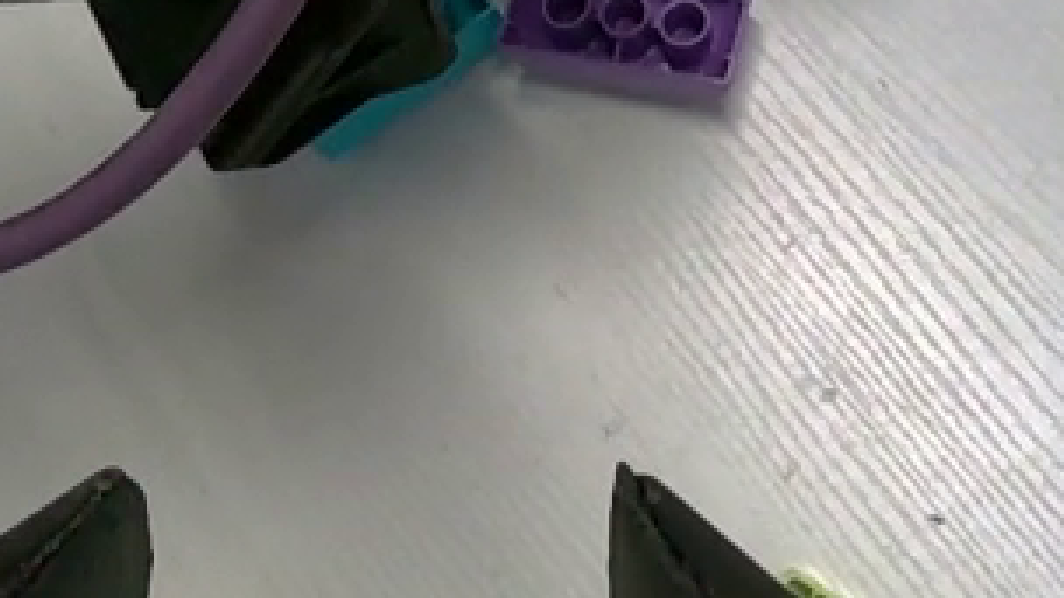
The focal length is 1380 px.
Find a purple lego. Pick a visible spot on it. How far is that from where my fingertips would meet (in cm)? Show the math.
Where the fingertips would meet: pixel (377, 505), depth ≈ 14.9 cm
Purple lego: pixel (610, 19), depth ≈ 37.0 cm
Forward = object depth - fingertip depth = 37.0 - 14.9 = 22.1 cm
Right of the fingertips ≈ 5.4 cm
Down from the fingertips ≈ -10.7 cm
Total distance = √(forward² + right² + down²) = √(22.1² + 5.4² + (-10.7)²) = 25.1 cm
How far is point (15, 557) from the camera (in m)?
0.116
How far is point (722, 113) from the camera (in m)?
0.372
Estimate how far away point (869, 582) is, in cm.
34.1
